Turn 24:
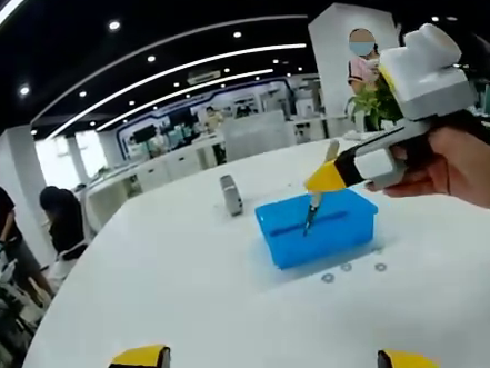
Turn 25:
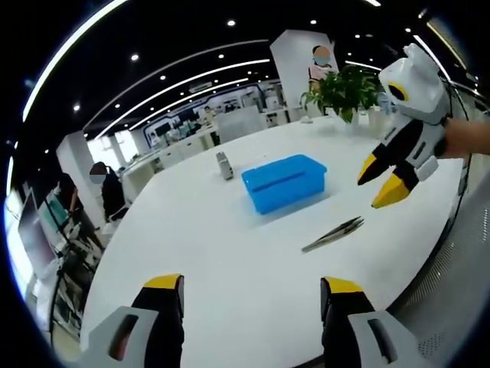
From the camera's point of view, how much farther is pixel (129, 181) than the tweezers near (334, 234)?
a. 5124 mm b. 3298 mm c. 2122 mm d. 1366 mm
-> c
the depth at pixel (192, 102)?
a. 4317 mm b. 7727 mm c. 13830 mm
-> a
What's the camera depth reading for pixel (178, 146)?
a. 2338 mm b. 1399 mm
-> a
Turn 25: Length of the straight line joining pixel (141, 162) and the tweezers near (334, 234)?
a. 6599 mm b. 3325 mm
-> b
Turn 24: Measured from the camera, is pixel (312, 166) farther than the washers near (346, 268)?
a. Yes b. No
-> a
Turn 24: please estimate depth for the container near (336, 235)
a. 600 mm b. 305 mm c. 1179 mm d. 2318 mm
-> b
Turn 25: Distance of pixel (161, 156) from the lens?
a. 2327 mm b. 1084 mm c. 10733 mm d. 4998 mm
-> a
